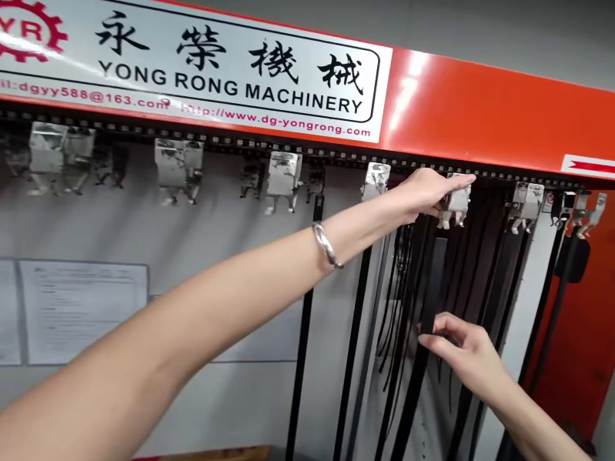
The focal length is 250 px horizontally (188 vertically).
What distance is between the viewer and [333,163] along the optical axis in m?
0.42

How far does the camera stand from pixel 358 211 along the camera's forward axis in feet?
0.71

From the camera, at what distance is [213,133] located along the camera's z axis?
1.088 ft

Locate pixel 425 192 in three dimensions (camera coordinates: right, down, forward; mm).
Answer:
(105, -47, 211)

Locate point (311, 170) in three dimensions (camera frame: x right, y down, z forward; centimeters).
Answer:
(0.7, -13.6, 44.8)

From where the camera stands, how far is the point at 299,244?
21.6 centimetres

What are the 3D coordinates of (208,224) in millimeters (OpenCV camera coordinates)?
(-192, -21, 653)

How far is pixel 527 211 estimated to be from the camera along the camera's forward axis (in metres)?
0.24

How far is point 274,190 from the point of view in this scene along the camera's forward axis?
0.29m

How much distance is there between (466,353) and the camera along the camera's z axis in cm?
23.6

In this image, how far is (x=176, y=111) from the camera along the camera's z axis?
1.033ft

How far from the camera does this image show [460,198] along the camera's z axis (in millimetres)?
250
